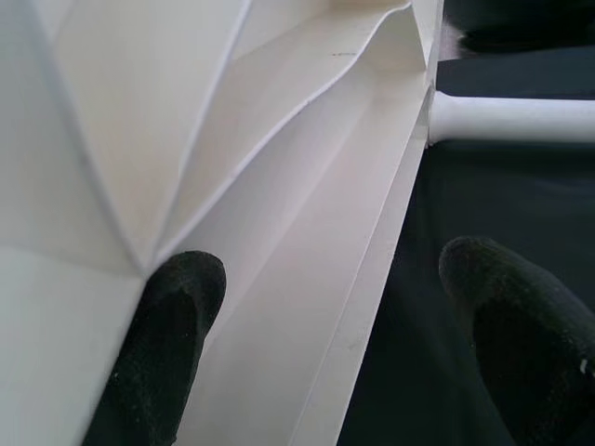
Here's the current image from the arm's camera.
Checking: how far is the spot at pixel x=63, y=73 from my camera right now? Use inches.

2.8

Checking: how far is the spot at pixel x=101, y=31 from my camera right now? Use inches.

3.0

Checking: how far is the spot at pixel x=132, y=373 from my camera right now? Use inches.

2.3

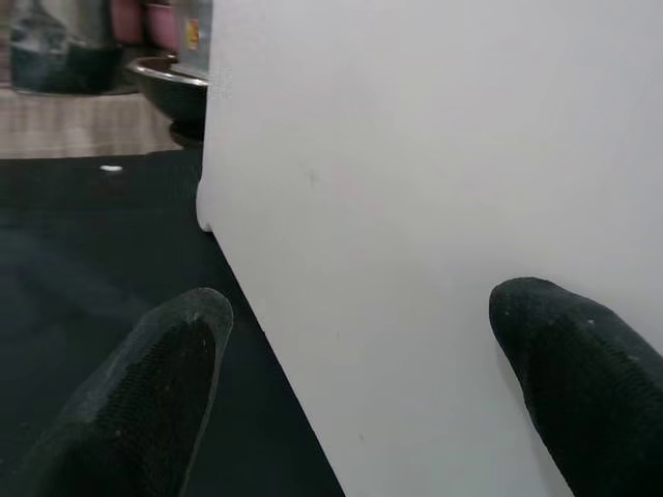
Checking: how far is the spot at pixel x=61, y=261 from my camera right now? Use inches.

14.3

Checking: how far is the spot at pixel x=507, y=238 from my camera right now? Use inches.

4.4

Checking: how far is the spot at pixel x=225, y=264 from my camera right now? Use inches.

15.7

